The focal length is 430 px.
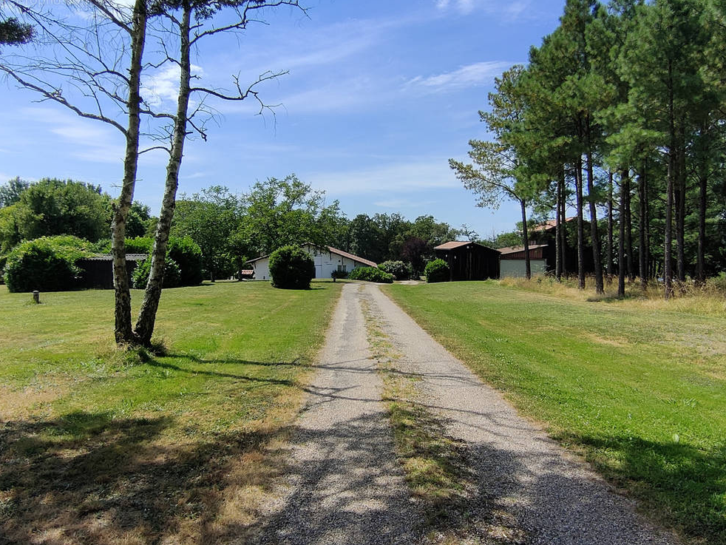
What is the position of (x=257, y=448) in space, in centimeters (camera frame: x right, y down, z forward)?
(-103, 172, 425)

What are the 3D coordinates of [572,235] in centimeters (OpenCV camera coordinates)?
(1884, -332, 3935)

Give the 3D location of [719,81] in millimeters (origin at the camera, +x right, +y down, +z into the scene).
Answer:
(13006, -6959, 15997)

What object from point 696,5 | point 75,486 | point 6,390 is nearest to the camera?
point 75,486

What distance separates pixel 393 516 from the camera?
3056 mm

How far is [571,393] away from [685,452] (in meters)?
1.97

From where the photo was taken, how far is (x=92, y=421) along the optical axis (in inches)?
194

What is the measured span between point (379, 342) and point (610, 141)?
1379 cm

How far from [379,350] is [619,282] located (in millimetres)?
16563

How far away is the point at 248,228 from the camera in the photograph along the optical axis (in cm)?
3999

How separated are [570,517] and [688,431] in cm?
269

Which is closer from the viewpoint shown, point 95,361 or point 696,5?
point 95,361

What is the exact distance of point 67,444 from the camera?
168 inches

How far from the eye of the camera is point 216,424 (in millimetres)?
4897

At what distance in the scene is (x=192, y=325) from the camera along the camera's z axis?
1260 centimetres

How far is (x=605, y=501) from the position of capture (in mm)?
3332

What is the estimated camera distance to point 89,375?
6.85 metres

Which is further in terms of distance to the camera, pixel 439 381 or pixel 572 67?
pixel 572 67

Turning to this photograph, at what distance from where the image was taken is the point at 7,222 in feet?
151

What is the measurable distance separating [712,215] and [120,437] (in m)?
39.2

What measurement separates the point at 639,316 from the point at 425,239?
2422 inches

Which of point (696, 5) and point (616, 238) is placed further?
point (616, 238)

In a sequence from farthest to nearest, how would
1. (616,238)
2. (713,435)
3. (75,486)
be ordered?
(616,238) → (713,435) → (75,486)
